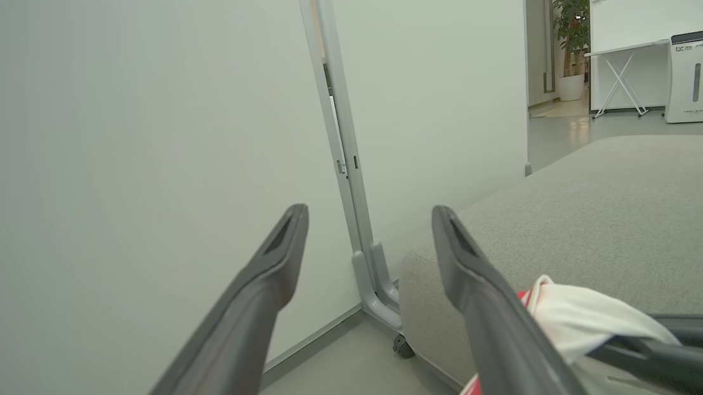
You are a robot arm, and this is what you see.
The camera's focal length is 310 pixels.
camera to pixel <624, 89> distance pls
Options: 287.4 centimeters | 166.1 centimeters
Answer:
287.4 centimeters
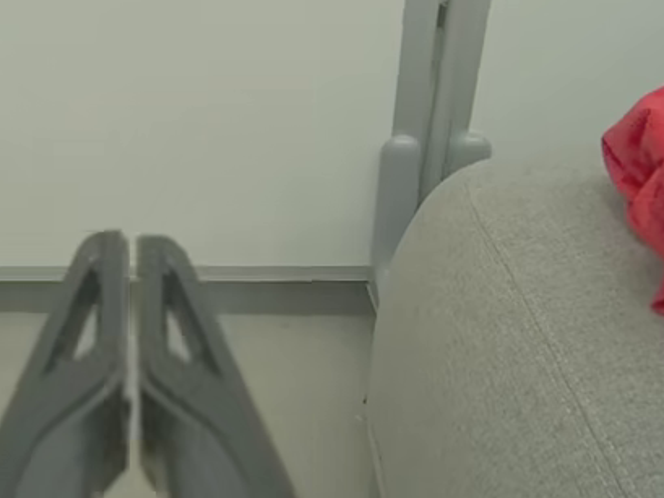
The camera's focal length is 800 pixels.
camera to pixel <601, 164> distance pls
Options: 35.9 centimeters | 53.8 centimeters
Answer:
53.8 centimeters
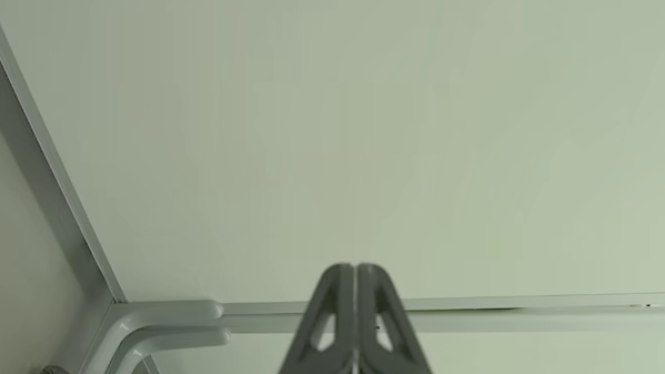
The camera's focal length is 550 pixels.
camera to pixel <263, 246> distance pls
Options: 26.3 centimeters | 81.0 centimeters | 142.2 centimeters | 46.1 centimeters
Answer:
81.0 centimeters
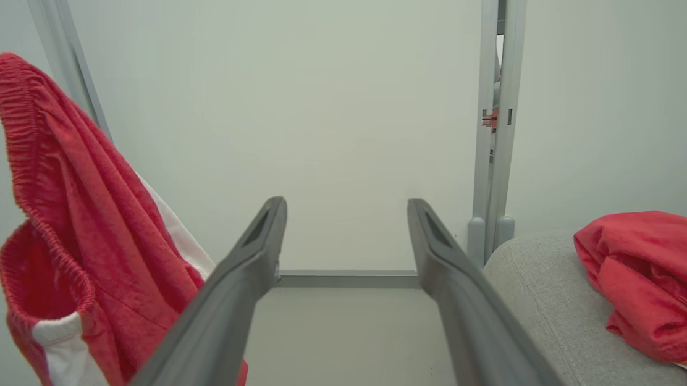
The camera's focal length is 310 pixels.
camera to pixel <480, 69> distance pls
Options: 32.1 centimeters | 8.3 centimeters | 63.1 centimeters | 16.4 centimeters
Answer:
63.1 centimeters
